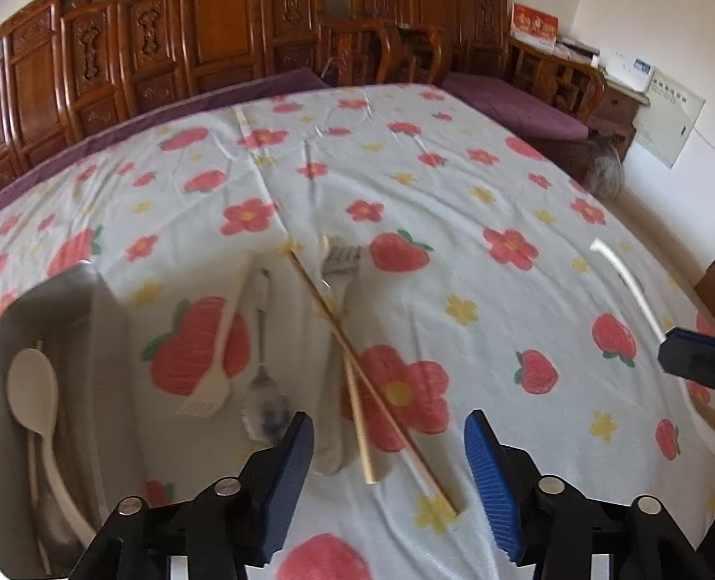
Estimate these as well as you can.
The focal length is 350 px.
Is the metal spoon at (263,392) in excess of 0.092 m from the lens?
Yes.
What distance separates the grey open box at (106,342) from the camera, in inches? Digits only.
7.0
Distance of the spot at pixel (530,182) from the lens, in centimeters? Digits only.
38.9
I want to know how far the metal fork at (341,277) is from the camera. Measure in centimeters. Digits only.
24.2
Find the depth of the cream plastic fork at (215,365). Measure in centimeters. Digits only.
20.9
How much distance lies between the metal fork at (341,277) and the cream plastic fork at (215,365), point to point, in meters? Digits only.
0.103
